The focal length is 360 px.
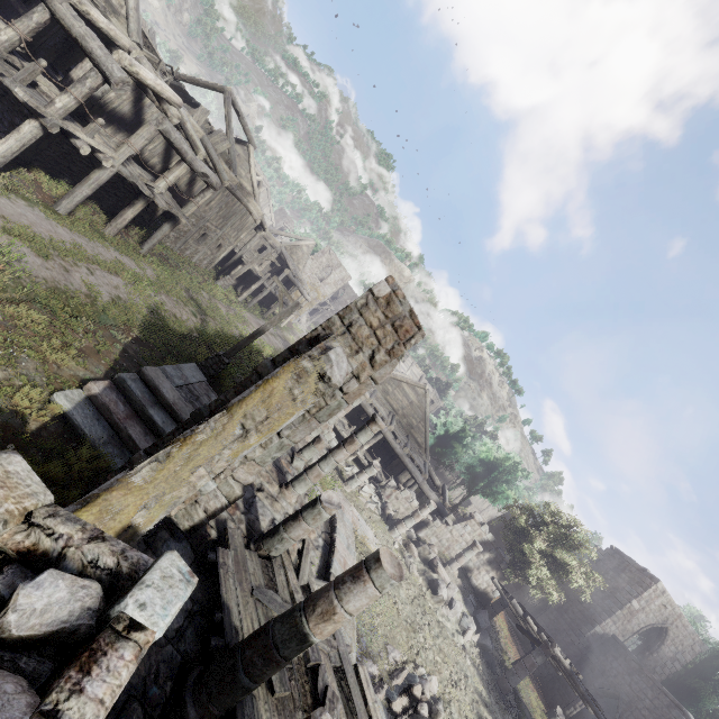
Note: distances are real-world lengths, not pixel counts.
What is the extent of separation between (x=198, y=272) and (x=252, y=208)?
5.75m

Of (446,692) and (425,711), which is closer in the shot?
(425,711)

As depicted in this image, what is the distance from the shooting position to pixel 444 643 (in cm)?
1495

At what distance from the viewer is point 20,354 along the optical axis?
7.37m

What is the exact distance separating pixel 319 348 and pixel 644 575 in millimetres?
31372

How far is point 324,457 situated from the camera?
11727mm

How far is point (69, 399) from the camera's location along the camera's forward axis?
7.55 metres

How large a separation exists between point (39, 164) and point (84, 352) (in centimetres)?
897

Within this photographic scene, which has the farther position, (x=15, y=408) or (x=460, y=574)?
(x=460, y=574)

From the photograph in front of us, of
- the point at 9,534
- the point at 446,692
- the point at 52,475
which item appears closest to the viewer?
the point at 9,534

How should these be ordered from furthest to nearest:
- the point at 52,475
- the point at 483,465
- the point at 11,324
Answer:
the point at 483,465 → the point at 11,324 → the point at 52,475

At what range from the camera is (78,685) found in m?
1.51

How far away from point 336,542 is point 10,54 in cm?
1773

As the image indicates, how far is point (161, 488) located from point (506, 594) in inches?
817

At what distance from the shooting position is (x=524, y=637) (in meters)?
26.1

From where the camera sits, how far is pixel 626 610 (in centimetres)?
2380

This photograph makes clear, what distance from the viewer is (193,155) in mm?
14664

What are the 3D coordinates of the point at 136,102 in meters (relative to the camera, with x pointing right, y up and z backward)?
(-8.49, 9.77, -13.68)

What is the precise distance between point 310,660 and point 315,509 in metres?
2.65

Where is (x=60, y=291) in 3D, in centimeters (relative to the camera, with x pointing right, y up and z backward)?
(-791, 180, -950)

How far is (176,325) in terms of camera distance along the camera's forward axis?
14828 millimetres

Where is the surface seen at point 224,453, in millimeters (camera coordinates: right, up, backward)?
(-1965, -1362, -5219)

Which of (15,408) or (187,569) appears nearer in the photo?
(187,569)
